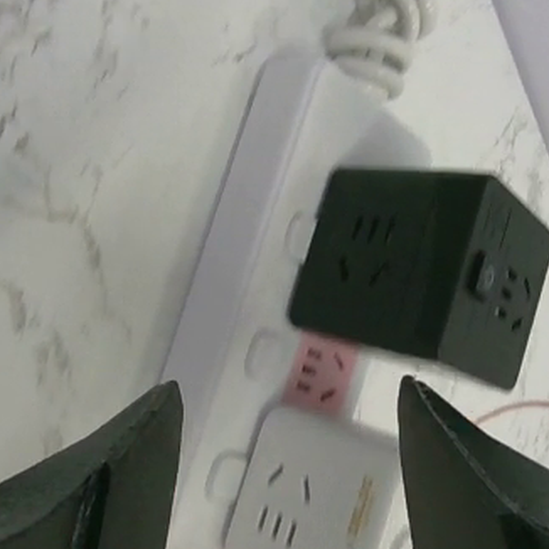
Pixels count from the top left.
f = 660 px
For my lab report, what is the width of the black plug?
Just about 0.078 m.
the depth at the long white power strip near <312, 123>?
Around 0.216 m.
